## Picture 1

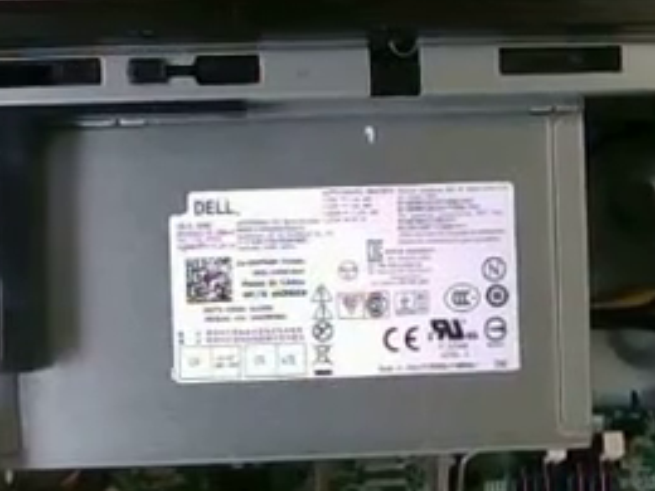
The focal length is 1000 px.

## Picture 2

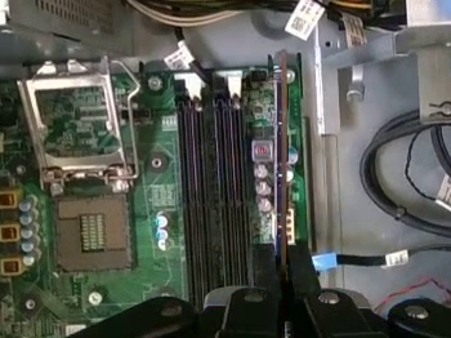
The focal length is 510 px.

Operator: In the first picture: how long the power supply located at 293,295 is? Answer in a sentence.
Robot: It comes to about 122mm.
